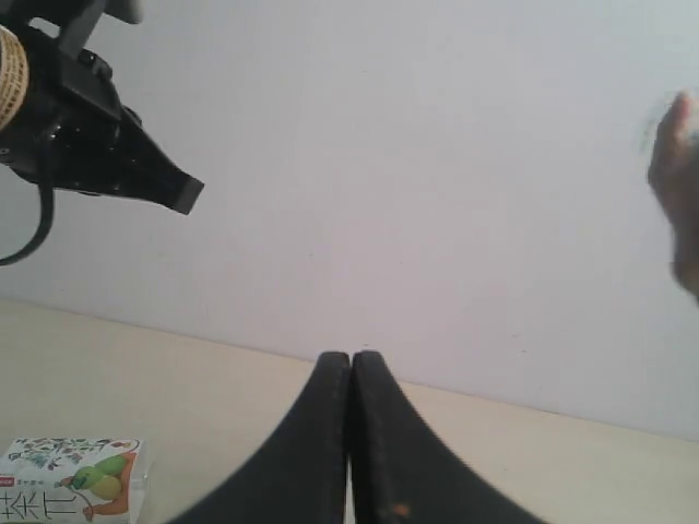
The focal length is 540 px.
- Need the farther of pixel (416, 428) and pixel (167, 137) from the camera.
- pixel (167, 137)
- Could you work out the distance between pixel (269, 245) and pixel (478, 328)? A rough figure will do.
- 0.31 meters
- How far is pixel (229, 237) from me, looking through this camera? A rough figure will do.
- 0.76 meters
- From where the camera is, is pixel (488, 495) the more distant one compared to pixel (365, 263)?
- no
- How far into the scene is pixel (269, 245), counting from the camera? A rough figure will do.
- 0.75 meters
